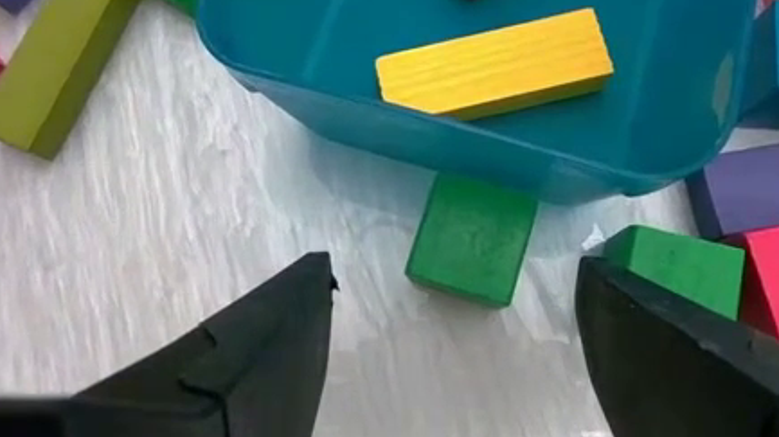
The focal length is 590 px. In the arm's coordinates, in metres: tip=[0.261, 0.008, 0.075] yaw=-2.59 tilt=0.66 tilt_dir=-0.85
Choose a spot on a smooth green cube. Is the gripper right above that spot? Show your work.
Smooth green cube: at (475, 236)
Spot straight below the gripper: (468, 316)
Gap right in the image ≈ 0.003 m
Gap up in the image ≈ 0.020 m
Image right, in the arm's axes = (cos(yaw), sin(yaw)) = (cos(-2.59), sin(-2.59)) = (-0.852, -0.524)
Image up, in the arm's axes = (-sin(yaw), cos(yaw)) = (0.524, -0.852)
Move = gap right * image right + gap up * image up = 0.003 * (-0.852, -0.524) + 0.020 * (0.524, -0.852) = (0.008, -0.019) m
New position = tip + move = (0.261, 0.008) + (0.008, -0.019) = (0.269, -0.011) m
Distance to move = sqrt(0.008^2 + (-0.019)^2) = 0.021 m
Lined up (within 0.02 m)? 0.021 >= 0.02, so no
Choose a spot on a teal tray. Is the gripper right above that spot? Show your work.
Teal tray: at (348, 8)
Spot straight below the gripper: (468, 316)
Gap right in the image ≈ -0.040 m
Gap up in the image ≈ 0.109 m
Image right, in the arm's axes = (cos(yaw), sin(yaw)) = (cos(-2.59), sin(-2.59)) = (-0.852, -0.524)
Image up, in the arm's axes = (-sin(yaw), cos(yaw)) = (0.524, -0.852)
Move = gap right * image right + gap up * image up = -0.040 * (-0.852, -0.524) + 0.109 * (0.524, -0.852) = (0.091, -0.072) m
New position = tip + move = (0.261, 0.008) + (0.091, -0.072) = (0.352, -0.064) m
Distance to move = sqrt(0.091^2 + (-0.072)^2) = 0.116 m
Lined up (within 0.02 m)? 0.116 >= 0.02, so no
